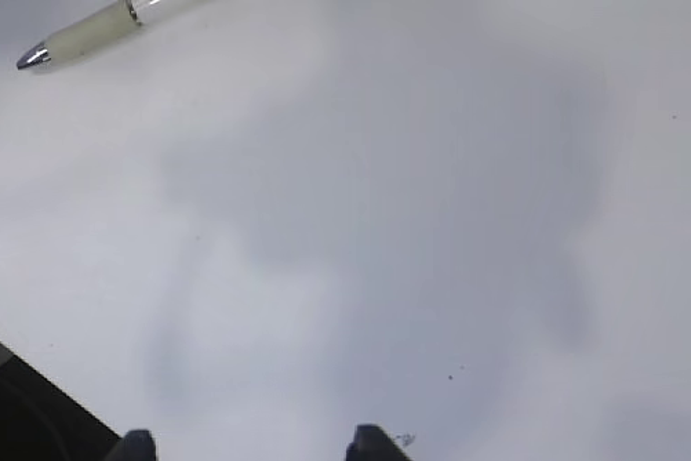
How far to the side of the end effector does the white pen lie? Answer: Left: 2.6 inches.
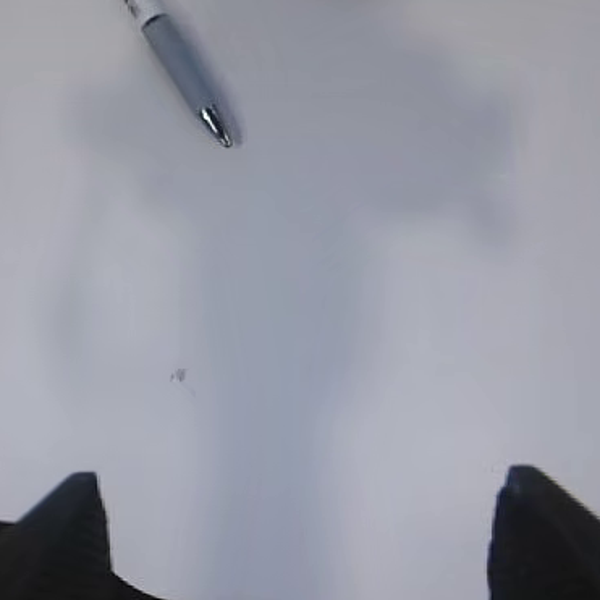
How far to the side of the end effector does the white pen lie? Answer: Left: 1.6 inches.
